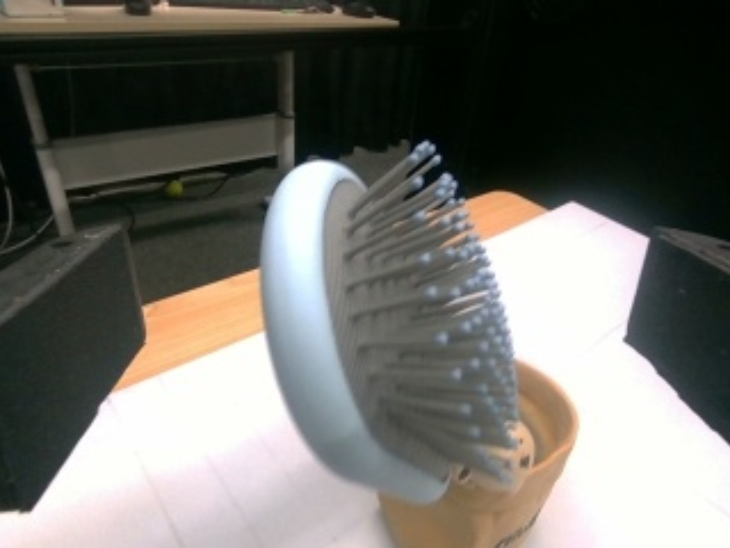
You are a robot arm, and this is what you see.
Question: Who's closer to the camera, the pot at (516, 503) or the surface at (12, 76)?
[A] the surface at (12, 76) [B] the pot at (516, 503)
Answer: B

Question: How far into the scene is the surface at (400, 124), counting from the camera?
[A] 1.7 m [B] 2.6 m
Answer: B

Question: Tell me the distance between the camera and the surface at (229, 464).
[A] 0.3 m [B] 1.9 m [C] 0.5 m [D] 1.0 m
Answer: A

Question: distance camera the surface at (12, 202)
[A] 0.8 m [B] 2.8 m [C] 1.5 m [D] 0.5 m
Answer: C

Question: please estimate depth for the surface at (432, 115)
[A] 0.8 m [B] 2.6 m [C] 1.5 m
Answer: C

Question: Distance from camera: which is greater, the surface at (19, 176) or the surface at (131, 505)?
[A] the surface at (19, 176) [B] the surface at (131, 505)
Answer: A

